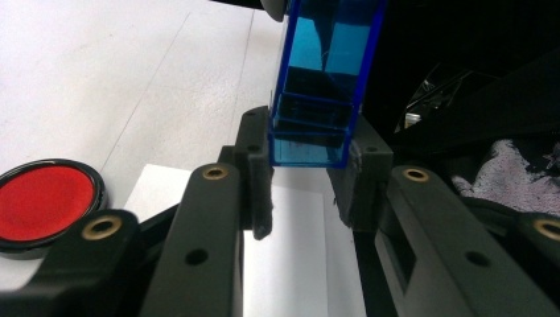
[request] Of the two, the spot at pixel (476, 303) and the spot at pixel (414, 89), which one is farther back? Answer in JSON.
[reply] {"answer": "spot at pixel (414, 89)"}
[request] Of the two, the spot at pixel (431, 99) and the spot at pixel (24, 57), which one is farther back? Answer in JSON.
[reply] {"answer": "spot at pixel (431, 99)"}
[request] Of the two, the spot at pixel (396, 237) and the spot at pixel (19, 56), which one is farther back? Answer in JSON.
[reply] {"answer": "spot at pixel (19, 56)"}
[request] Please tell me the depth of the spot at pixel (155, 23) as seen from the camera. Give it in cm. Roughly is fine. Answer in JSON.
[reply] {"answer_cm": 38}
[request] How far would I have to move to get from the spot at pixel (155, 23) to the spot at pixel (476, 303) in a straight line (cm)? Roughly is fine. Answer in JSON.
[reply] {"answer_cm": 44}
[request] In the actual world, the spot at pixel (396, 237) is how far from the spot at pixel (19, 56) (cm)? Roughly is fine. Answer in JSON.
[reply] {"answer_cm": 38}
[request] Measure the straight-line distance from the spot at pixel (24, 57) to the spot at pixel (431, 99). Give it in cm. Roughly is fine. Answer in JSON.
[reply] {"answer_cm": 88}
